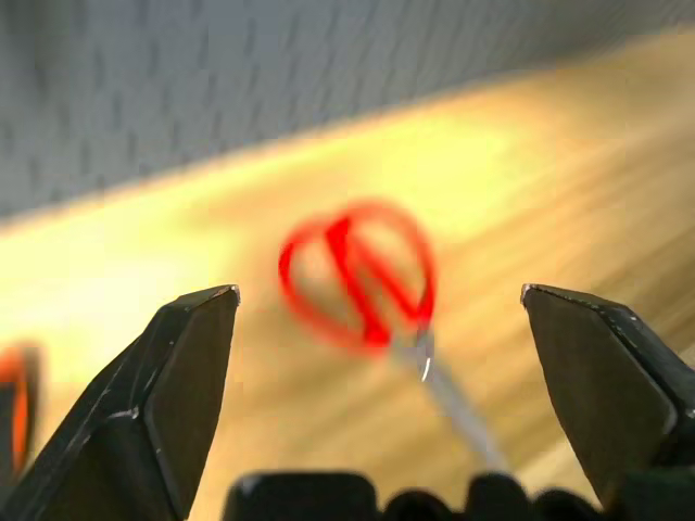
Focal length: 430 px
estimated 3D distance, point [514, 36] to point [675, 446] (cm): 33.3
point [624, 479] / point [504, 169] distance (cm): 29.9
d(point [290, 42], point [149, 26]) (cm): 7.2
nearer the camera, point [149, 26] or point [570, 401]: point [570, 401]
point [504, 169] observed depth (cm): 32.0
